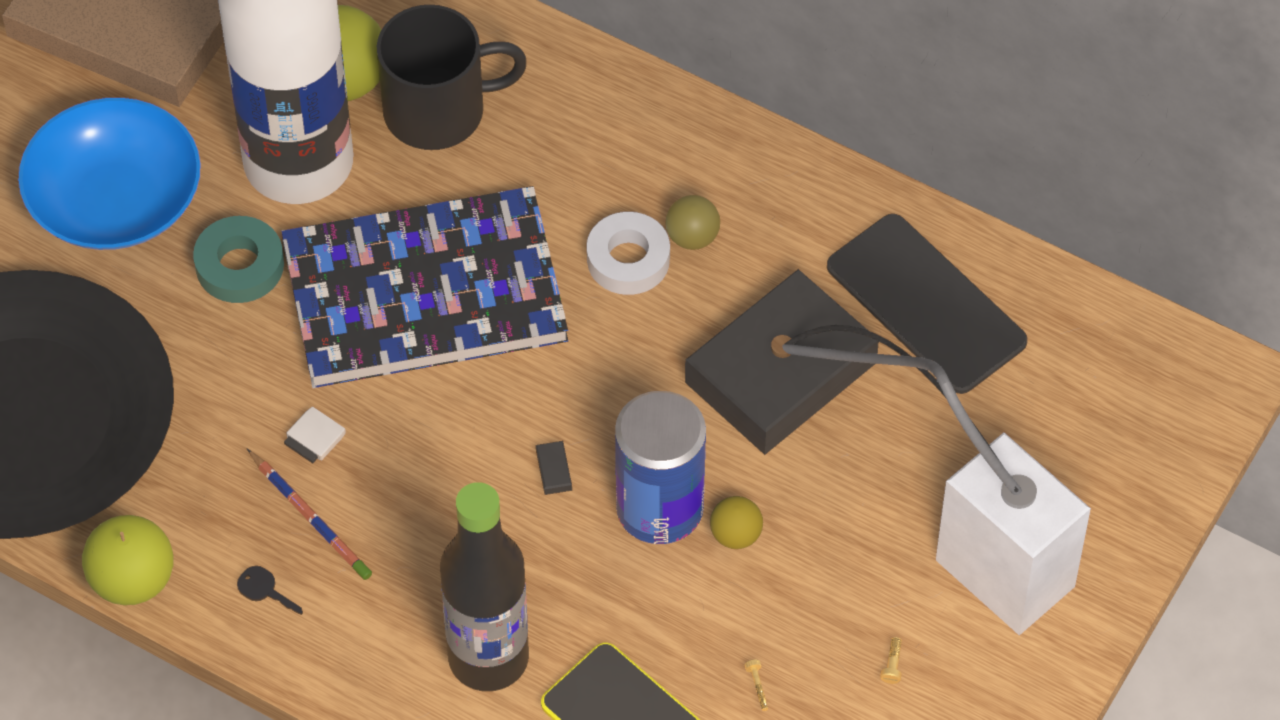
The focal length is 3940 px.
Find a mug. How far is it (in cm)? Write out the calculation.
Location: (436, 76)
Opposite edges: (388, 126), (473, 26)
Apparent size = √((473 - 388)² + (126 - 26)²) = 131 px
Actual size ≈ 10.6 cm
Depth = focal length · actual size / apparent size = 3940 · 10.6 / 131 = 318.8 cm
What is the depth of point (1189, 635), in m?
3.68
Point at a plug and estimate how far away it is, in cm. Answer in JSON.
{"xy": [314, 435], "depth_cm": 299.0}
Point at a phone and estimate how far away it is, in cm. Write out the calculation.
Location: (927, 302)
Opposite edges: (856, 237), (997, 369)
Apparent size = √((997 - 856)² + (369 - 237)²) = 193 px
Actual size ≈ 15.8 cm
Depth = focal length · actual size / apparent size = 3940 · 15.8 / 193 = 322.5 cm
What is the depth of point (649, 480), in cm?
286.4
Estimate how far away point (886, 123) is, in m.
3.51
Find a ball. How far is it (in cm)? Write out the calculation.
Location: (736, 522)
Opposite edges: (710, 522), (762, 522)
Apparent size = 762 - 710 = 52 px
Actual size ≈ 3.9 cm
Depth = focal length · actual size / apparent size = 3940 · 3.9 / 52 = 295.5 cm
